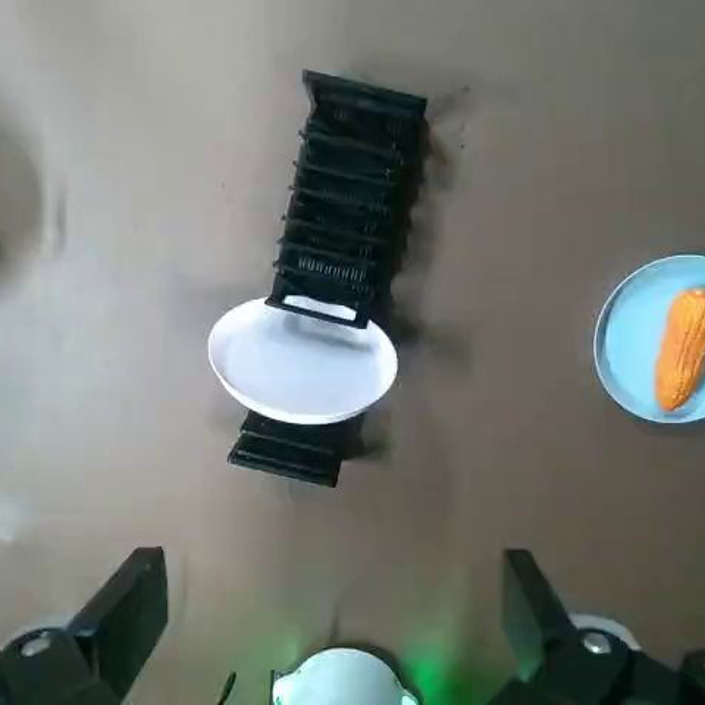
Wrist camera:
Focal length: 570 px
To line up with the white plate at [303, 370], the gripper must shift left.
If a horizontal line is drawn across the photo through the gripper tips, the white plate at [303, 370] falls above it.
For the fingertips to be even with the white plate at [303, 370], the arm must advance 41.3 centimeters.
